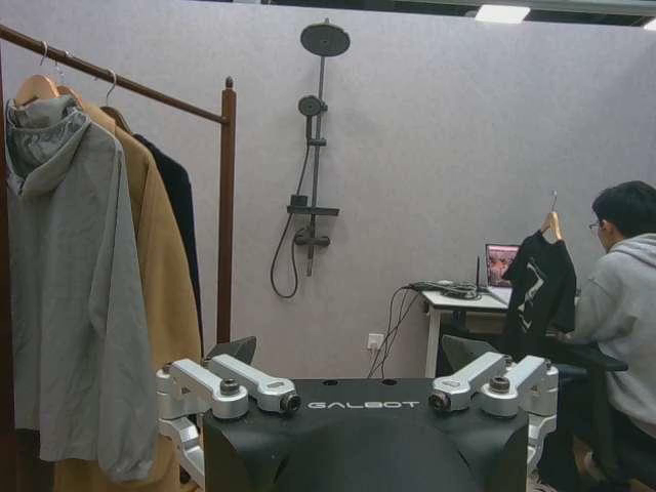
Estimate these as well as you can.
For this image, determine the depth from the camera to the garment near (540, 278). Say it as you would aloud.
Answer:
one hundred thirty-nine centimetres
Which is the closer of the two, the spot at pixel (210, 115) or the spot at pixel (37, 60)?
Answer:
the spot at pixel (210, 115)
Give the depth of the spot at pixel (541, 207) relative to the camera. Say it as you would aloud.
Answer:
two hundred twenty-seven centimetres
